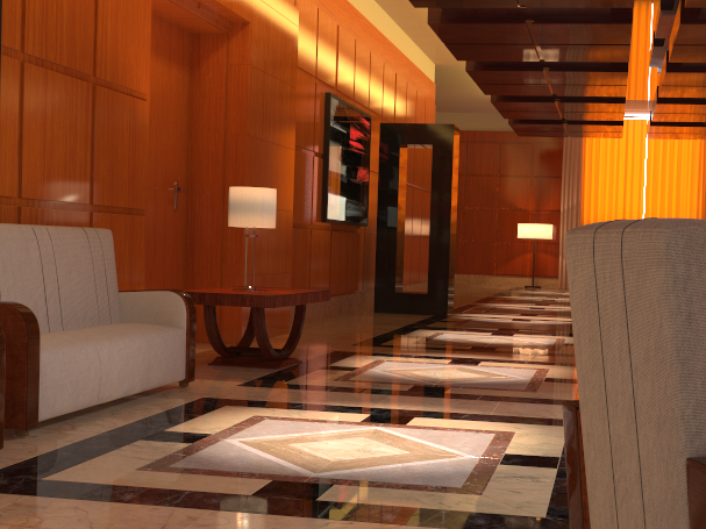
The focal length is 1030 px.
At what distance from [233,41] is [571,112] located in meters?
9.76

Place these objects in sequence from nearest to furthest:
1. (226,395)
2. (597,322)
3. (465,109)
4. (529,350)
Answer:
(597,322) → (226,395) → (529,350) → (465,109)

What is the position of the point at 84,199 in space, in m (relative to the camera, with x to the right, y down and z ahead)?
(-1.66, -0.40, 6.58)

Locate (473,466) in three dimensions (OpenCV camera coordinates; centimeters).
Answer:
(50, 83, 421)

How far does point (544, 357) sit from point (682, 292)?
23.1 ft

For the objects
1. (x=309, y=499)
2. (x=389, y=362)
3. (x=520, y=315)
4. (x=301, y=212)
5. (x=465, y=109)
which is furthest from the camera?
(x=465, y=109)

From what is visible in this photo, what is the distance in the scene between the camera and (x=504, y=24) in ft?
35.7

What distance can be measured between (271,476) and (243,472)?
12 cm

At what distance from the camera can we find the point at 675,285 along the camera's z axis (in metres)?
1.64

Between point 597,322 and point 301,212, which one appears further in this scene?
point 301,212

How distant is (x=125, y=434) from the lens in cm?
478

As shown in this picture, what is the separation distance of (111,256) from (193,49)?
3.28 meters

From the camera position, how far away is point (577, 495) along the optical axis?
7.21 feet

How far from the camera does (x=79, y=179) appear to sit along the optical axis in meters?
6.52

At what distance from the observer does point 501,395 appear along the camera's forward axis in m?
6.25

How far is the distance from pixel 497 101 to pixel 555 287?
8835mm

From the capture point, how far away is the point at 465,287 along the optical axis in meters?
23.0

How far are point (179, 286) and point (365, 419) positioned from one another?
13.1 feet

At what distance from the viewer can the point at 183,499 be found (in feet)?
11.8

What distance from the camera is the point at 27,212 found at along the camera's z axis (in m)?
5.98

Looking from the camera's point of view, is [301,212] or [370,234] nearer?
[301,212]

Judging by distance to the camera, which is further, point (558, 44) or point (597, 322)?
point (558, 44)

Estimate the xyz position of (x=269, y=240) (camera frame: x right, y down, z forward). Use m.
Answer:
(-0.76, -0.22, 9.53)
